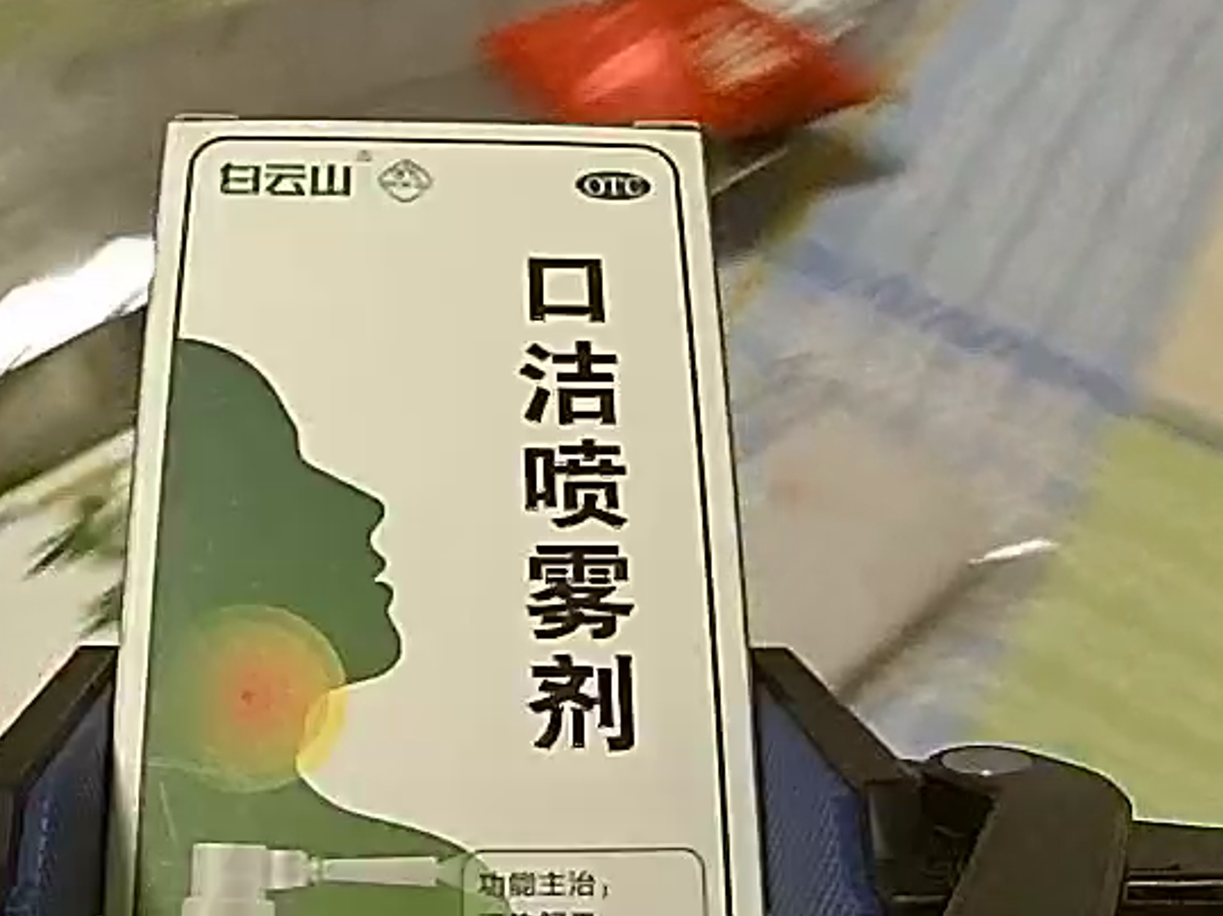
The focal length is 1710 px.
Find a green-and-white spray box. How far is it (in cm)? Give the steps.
Location: (442, 639)
Edges: (123, 638), (746, 638)
Apparent span = 746 − 123 = 623 px
Physical span ≈ 5.1 cm
Depth = focal length × physical span ÷ apparent span = 1710 × 5.1 ÷ 623 = 14.0 cm
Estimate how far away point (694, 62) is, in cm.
30.1
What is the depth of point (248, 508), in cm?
14.1
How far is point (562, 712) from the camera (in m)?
0.132
